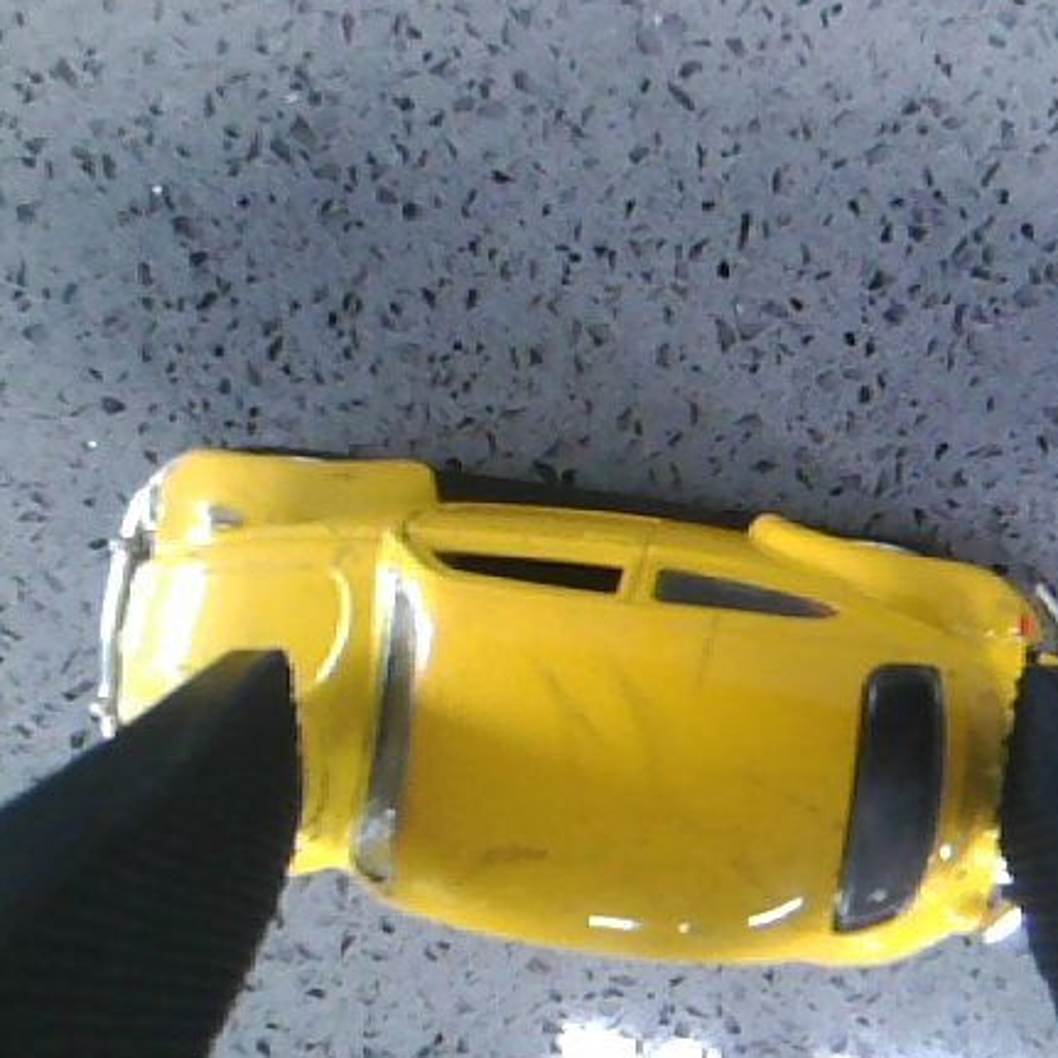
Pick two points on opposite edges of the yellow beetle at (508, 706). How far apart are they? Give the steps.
True size ≈ 9.0 cm
Opposite edges: (105, 646), (998, 780)
Size in pixels = √((998 - 105)² + (780 - 646)²) = 903 px
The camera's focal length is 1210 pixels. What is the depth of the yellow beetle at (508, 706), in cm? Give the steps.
Distance = focal length × true size / size in pixels = 1210 × 9.0 / 903 = 12.1 cm
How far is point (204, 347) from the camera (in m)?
0.152
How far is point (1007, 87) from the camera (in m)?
0.145
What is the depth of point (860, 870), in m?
0.113
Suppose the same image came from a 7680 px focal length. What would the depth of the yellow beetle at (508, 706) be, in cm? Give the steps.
Distance = focal length × true size / size in pixels = 7680 × 9.0 / 903 = 76.5 cm
